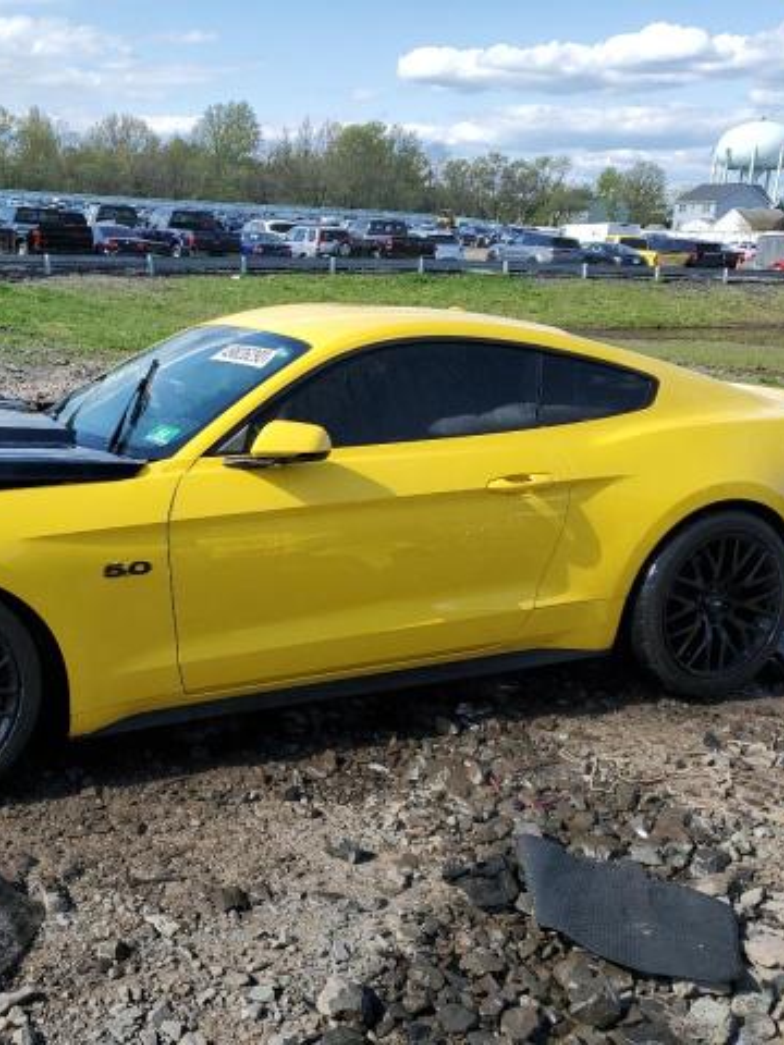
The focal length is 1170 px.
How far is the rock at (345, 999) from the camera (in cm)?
293.9
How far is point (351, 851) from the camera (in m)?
3.629
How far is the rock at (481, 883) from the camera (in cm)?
348.6
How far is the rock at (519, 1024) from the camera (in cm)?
291.6
